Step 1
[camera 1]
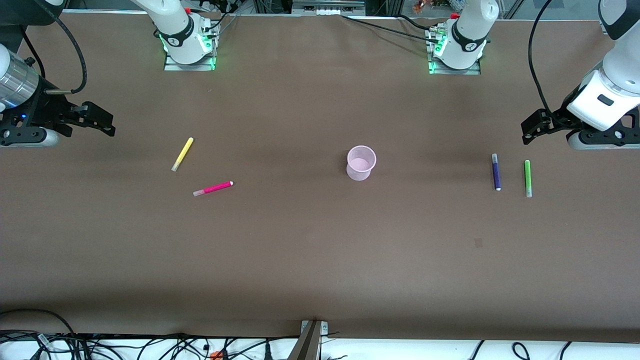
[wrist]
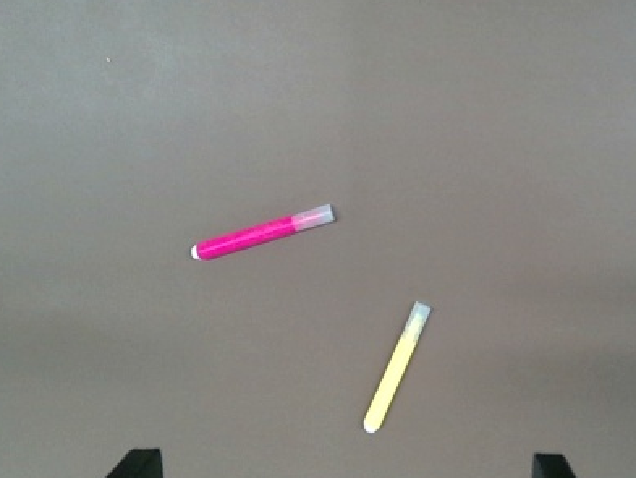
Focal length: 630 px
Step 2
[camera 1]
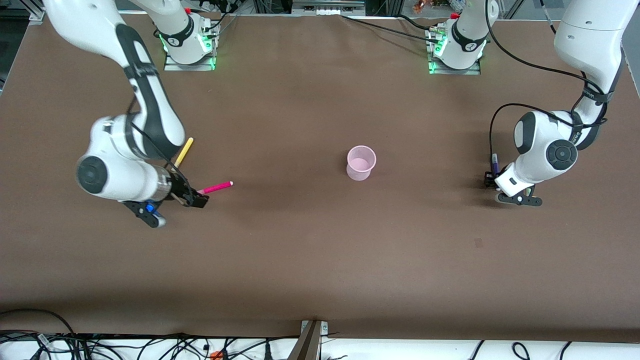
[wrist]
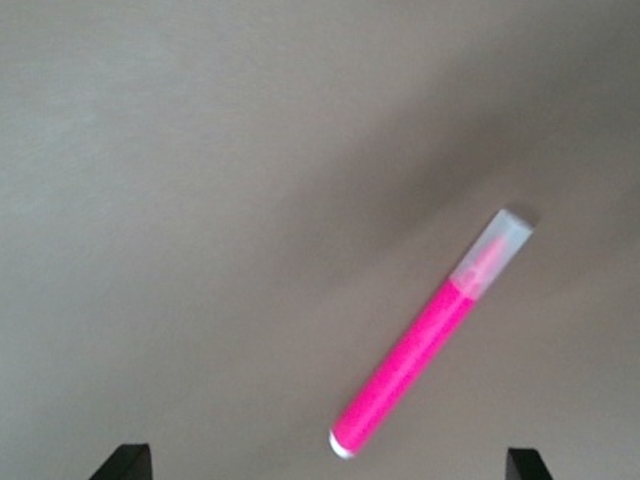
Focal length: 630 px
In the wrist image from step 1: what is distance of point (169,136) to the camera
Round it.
around 58 centimeters
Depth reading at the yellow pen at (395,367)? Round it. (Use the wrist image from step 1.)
around 58 centimeters
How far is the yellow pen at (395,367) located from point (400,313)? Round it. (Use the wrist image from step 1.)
around 5 centimeters
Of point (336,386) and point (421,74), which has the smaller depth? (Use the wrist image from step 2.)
point (421,74)
